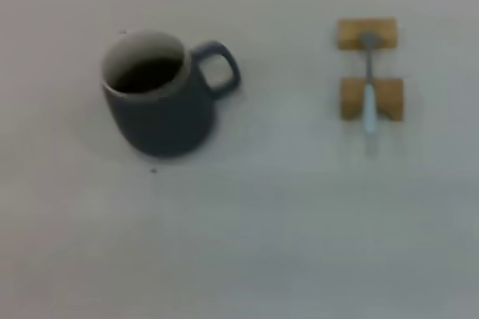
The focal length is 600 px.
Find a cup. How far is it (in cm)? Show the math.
Pixel: (161, 99)
Edge pixels: (156, 157), (177, 39)
Size in the image = sqrt((177 - 156)**2 + (157 - 39)**2) = 120 px
Physical size ~ 11.3 cm
Depth = focal length * physical size / size in the image = 600 * 11.3 / 120 = 56.5 cm
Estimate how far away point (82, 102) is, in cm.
63.2
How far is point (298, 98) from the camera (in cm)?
61.9
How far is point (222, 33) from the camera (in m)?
0.67
